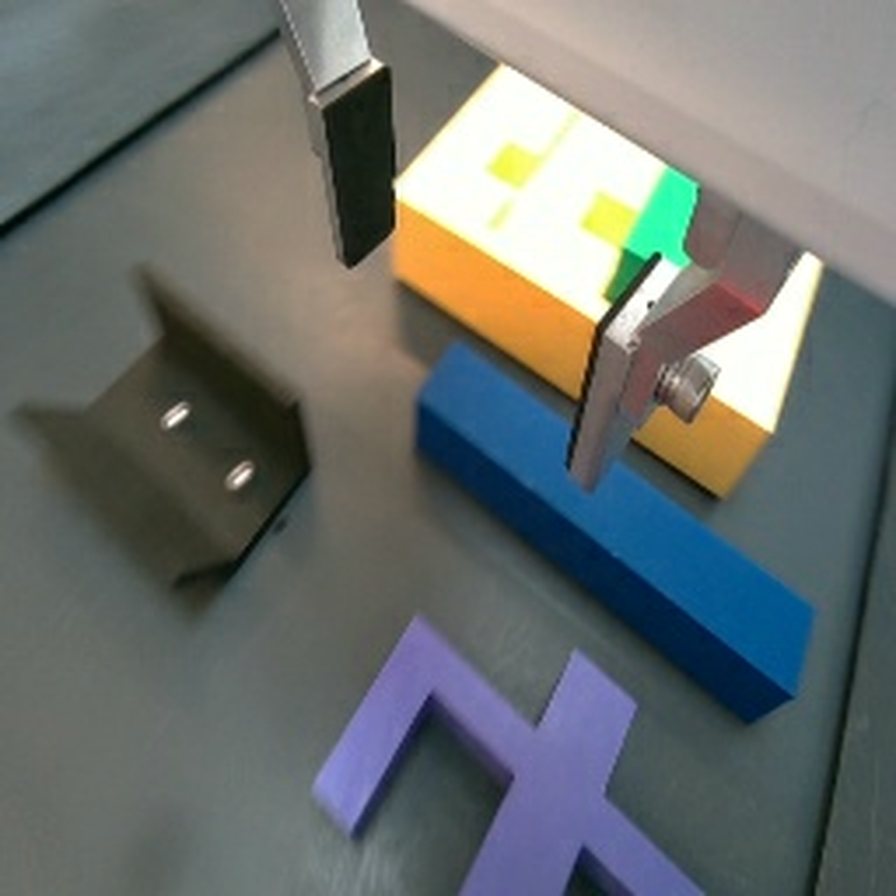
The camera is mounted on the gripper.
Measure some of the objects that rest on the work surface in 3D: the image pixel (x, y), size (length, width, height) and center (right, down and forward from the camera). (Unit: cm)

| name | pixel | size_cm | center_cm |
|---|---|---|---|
| blue rectangular block | [733, 628] | [19.5, 4.0, 3.6] | [7.3, 2.9, 27.8] |
| black metal bracket | [190, 453] | [11.9, 8.4, 4.5] | [-14.4, -0.4, 27.9] |

